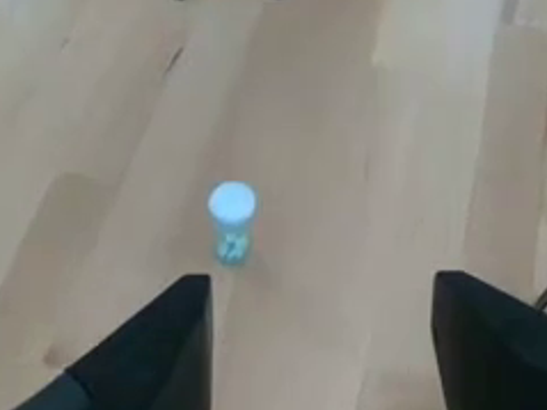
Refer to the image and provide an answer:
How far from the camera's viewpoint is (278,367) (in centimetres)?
45.6

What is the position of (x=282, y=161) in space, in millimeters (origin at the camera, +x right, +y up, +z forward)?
(6, 31, 534)

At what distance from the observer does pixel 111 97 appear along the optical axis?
21.94 inches

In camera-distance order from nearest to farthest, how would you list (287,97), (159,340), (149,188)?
(159,340)
(149,188)
(287,97)

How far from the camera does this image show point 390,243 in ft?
1.652

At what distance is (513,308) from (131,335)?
48 millimetres

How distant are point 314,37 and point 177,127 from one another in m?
0.139

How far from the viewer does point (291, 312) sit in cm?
47.5

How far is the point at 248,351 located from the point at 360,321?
0.240ft

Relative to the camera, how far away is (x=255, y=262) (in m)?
0.493

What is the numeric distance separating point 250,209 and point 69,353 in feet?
0.463

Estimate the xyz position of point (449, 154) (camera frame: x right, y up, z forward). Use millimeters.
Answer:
(127, 37, 545)

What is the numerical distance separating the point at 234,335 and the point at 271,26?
265 millimetres

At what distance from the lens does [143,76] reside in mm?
569

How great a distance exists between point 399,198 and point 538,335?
0.440 metres

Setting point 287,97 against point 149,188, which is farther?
point 287,97

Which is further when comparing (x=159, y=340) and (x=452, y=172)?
(x=452, y=172)

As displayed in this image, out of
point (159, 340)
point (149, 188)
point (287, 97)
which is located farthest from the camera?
point (287, 97)

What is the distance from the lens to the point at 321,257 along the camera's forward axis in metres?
0.496

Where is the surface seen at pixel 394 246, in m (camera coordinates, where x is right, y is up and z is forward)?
(0.081, -0.027, 0.504)

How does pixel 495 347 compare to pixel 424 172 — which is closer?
pixel 495 347

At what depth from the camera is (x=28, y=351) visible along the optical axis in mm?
453

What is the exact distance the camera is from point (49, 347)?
0.456 metres
